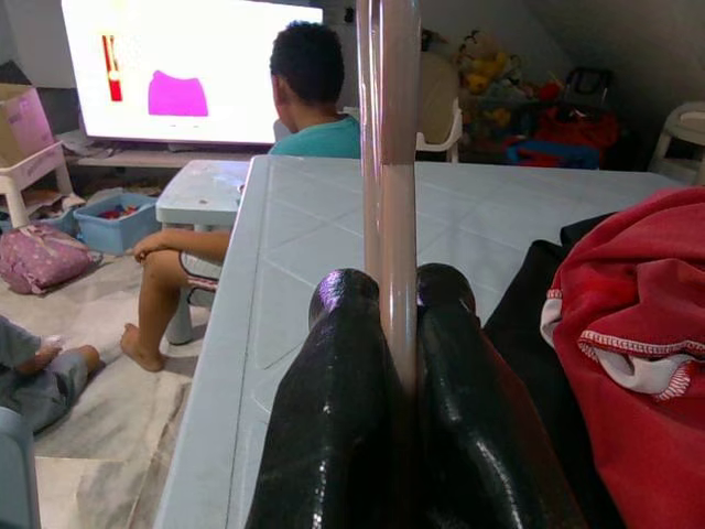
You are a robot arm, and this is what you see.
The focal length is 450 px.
Quick one: depth of the point at (644, 229)? Measure in metres. Number only. 0.271
The point at (613, 477) from the point at (312, 315), distance? Measure in metres. Number only. 0.182
Camera distance of the point at (321, 376)? Measure in metres. Number only. 0.063
